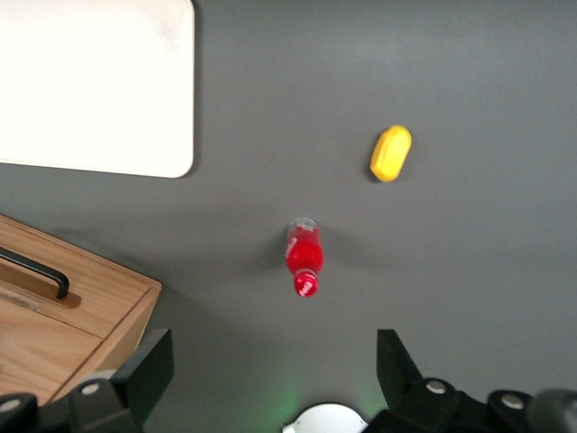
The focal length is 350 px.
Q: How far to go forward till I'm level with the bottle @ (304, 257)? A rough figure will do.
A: 29 centimeters.
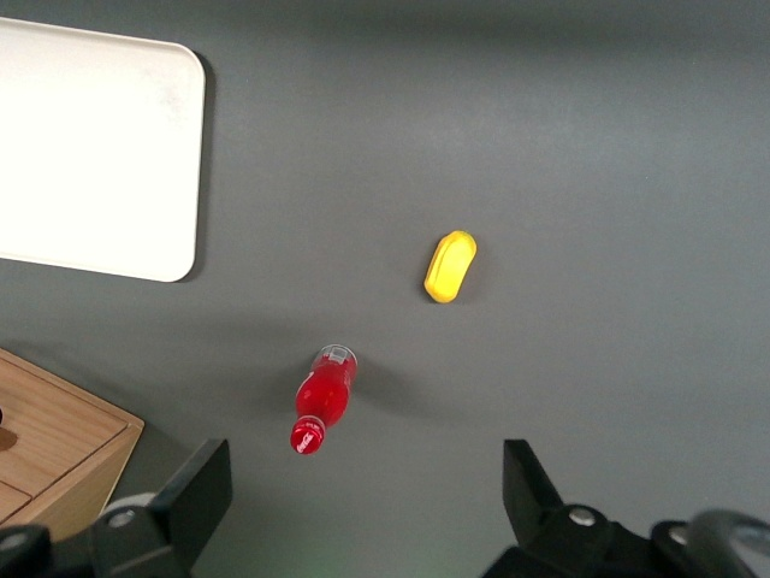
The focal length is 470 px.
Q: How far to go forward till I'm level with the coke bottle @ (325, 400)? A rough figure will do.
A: 28 centimeters.
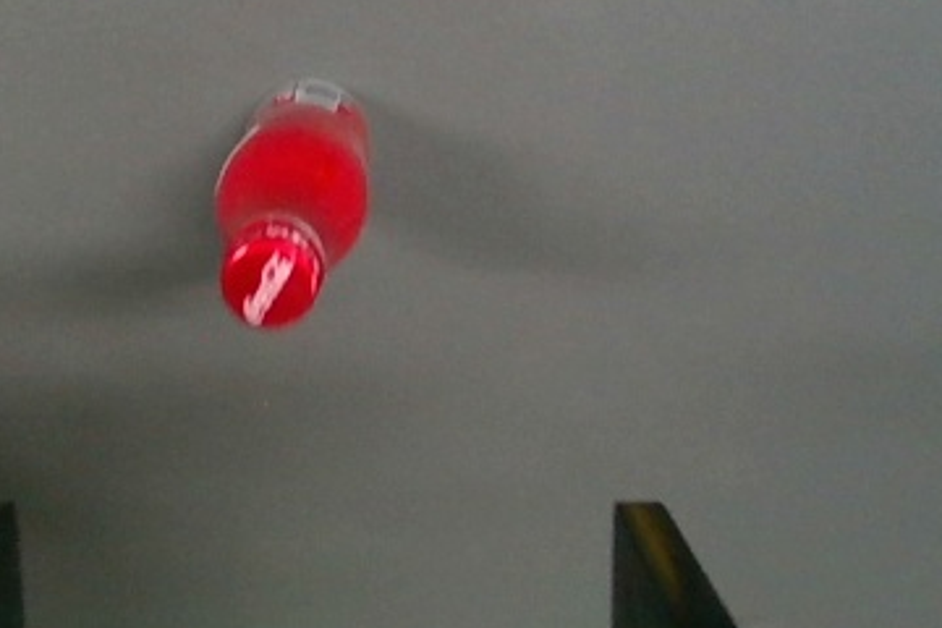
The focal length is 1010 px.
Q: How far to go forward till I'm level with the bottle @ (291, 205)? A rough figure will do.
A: 15 centimeters.
